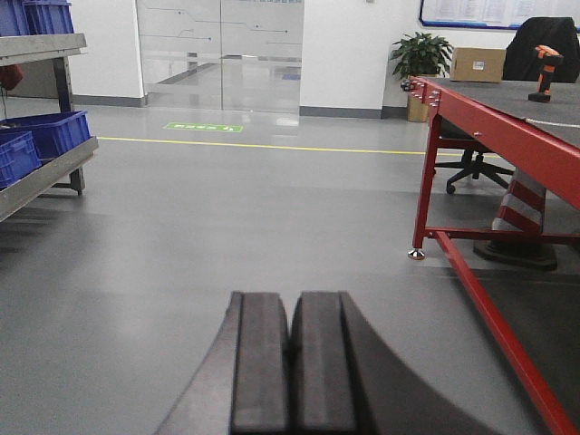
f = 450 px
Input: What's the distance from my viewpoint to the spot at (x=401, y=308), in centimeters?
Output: Somewhere near 173.6 centimeters.
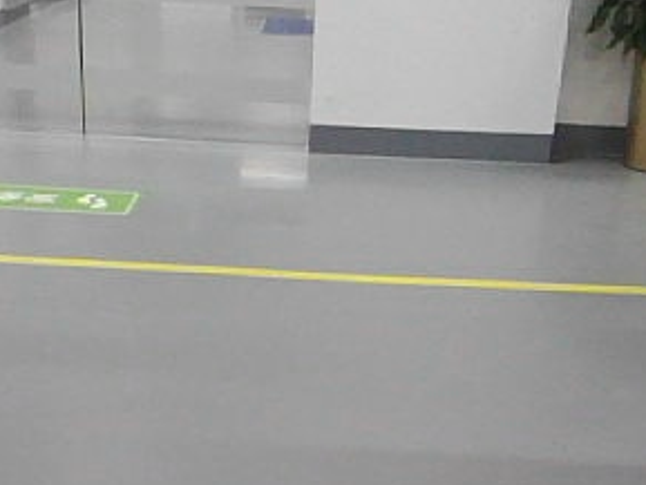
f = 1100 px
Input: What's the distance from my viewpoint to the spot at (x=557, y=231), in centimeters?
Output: Somewhere near 350.0 centimeters.
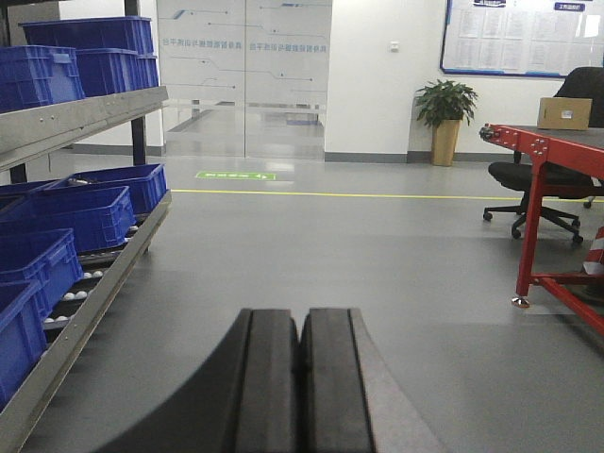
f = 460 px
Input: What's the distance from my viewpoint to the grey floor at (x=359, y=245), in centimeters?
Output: Somewhere near 279.9 centimeters.
